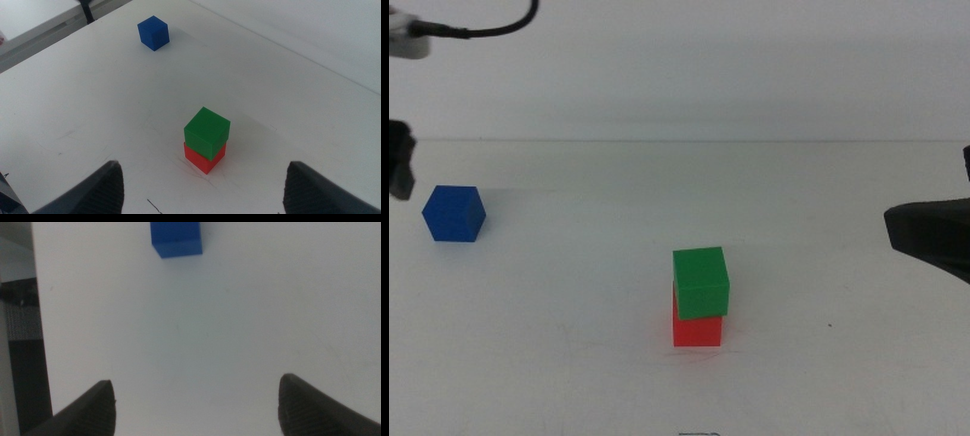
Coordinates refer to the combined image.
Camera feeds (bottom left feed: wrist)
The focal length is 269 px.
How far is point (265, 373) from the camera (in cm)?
31.5
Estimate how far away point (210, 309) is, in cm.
32.5
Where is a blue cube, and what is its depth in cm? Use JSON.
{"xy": [176, 239], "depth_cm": 27.7}
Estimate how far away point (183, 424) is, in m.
0.326
